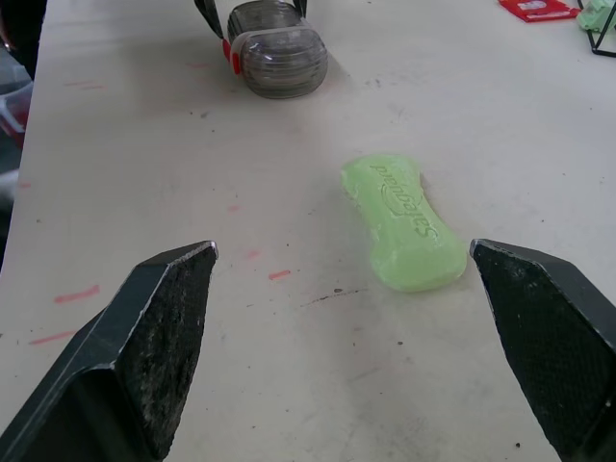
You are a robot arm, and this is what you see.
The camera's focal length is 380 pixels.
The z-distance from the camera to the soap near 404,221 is 20 centimeters.
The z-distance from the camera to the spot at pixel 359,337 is 17 centimeters.
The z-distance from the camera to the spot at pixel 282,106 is 30 centimeters.
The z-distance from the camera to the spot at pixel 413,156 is 26 centimeters.
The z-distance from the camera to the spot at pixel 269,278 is 19 centimeters.
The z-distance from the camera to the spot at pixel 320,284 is 19 centimeters.
